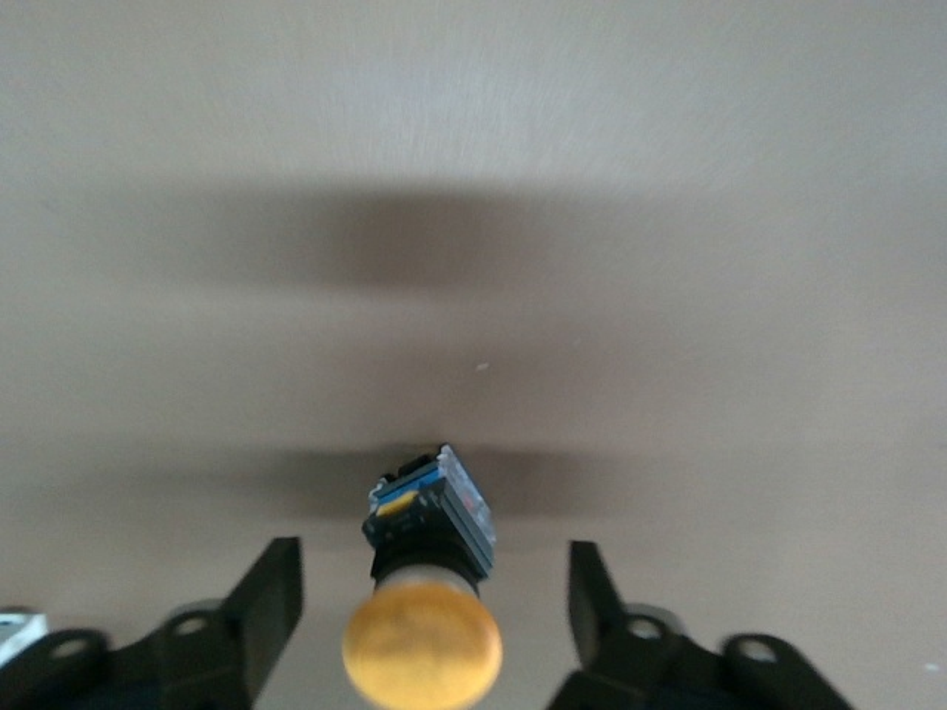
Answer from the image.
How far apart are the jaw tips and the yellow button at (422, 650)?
32mm
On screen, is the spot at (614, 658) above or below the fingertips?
below
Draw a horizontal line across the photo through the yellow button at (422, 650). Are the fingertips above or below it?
above
